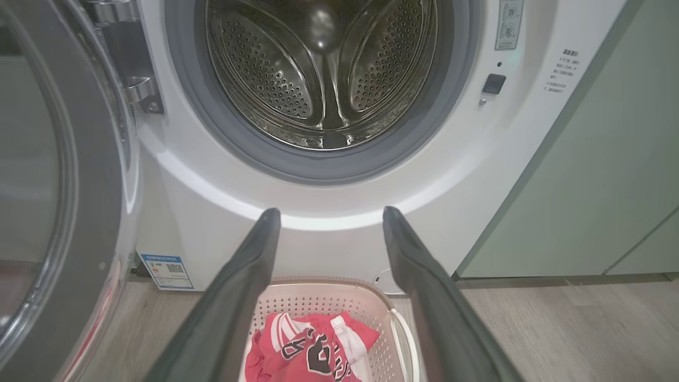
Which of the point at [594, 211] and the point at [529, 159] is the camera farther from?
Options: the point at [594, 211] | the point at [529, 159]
the point at [594, 211]
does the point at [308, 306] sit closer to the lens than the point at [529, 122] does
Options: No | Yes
No
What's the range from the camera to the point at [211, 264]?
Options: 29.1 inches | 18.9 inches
18.9 inches
